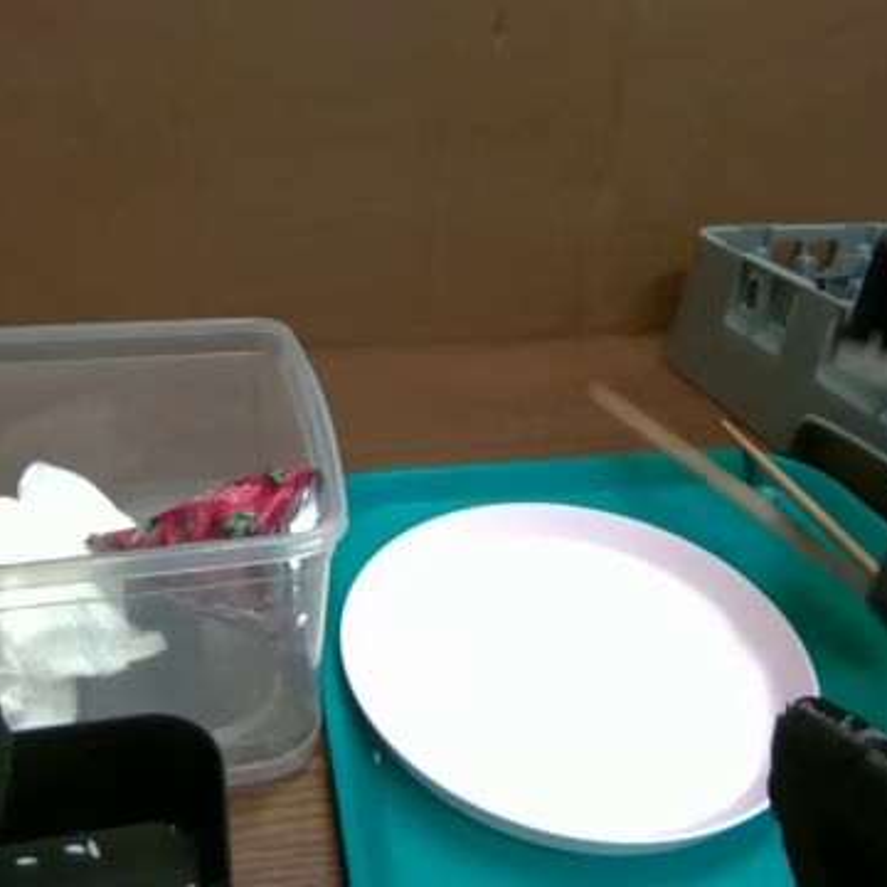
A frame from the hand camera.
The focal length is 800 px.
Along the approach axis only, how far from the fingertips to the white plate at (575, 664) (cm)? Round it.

19 cm.

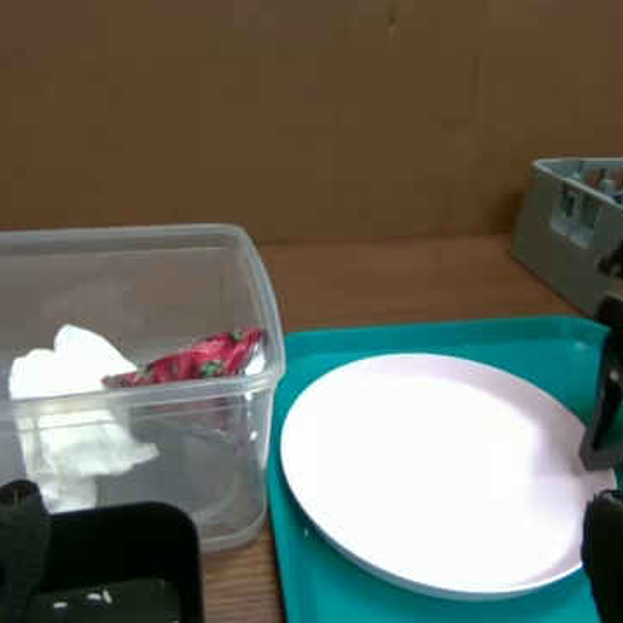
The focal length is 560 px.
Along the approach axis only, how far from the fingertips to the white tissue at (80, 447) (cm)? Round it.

12 cm.

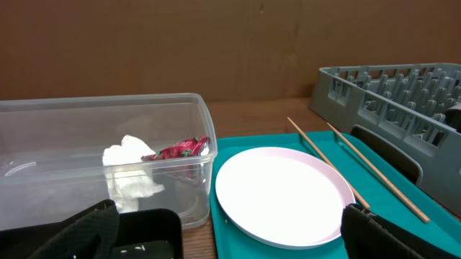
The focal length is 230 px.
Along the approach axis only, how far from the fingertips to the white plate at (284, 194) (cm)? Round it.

19 cm.

